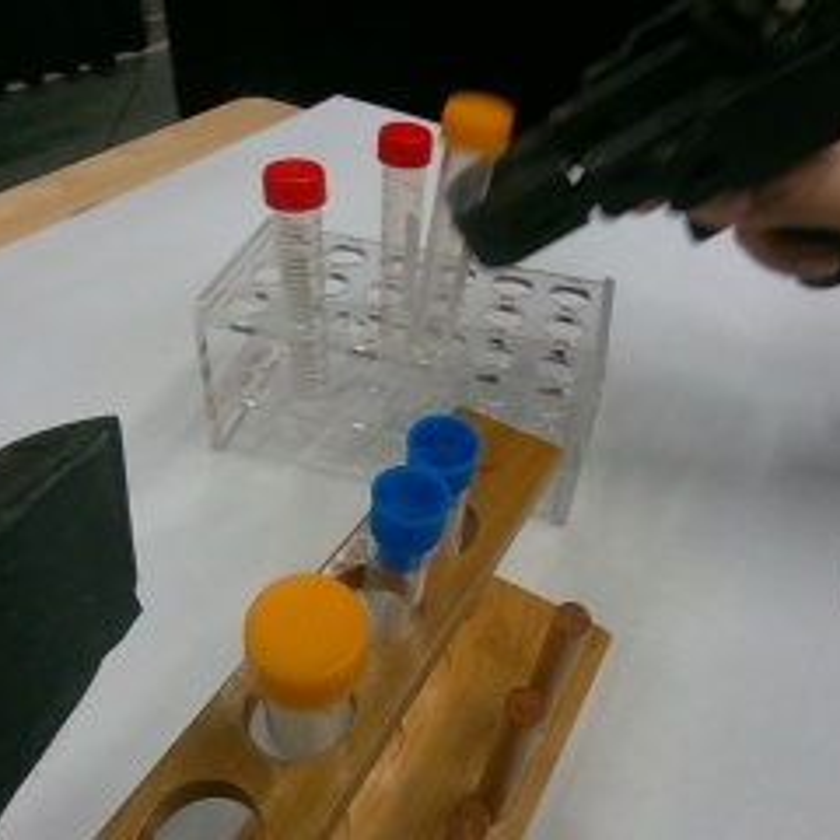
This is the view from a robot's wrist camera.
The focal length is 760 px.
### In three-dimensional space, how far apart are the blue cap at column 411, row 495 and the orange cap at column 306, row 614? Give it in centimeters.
3.7

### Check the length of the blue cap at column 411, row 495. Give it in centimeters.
2.1

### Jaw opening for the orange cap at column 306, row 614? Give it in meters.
0.020

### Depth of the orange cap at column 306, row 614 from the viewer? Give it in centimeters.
12.7

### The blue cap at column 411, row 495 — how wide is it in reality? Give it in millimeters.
14

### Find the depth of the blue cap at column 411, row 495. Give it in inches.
6.1

